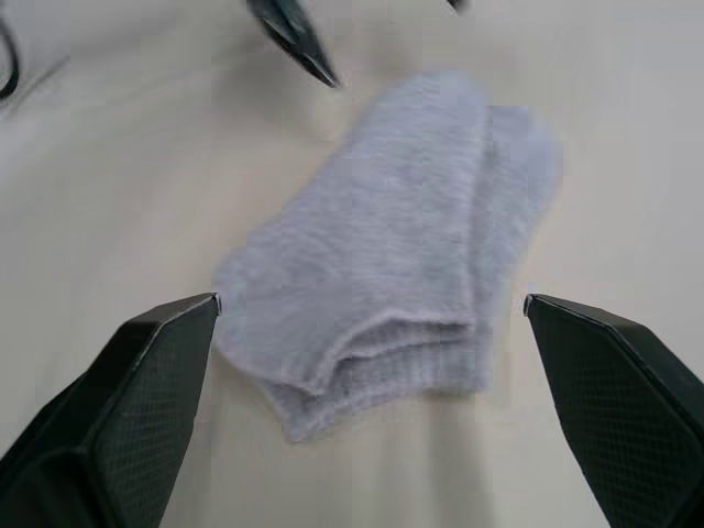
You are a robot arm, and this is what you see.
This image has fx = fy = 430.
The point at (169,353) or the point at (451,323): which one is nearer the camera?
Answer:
The point at (169,353).
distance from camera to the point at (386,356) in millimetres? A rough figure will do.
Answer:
~153 mm.
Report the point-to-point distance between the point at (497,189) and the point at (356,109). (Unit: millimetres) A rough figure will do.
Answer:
~94 mm.
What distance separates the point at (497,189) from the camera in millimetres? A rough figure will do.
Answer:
~195 mm.
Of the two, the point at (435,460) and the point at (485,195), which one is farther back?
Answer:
The point at (485,195).
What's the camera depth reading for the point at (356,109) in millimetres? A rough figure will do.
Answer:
~241 mm.
